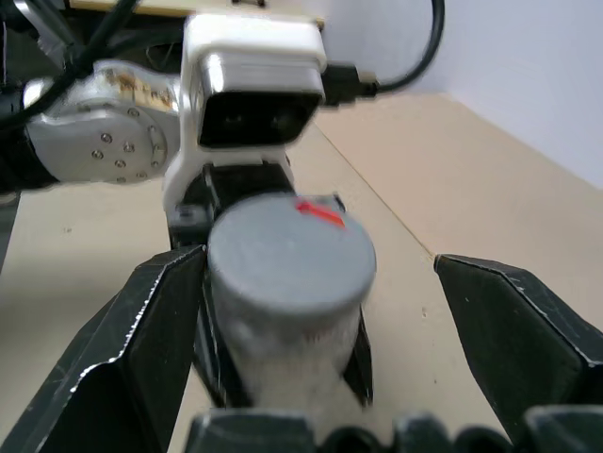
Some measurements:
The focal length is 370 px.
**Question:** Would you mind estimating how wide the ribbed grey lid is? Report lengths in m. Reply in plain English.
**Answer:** I'd put it at 0.043 m.

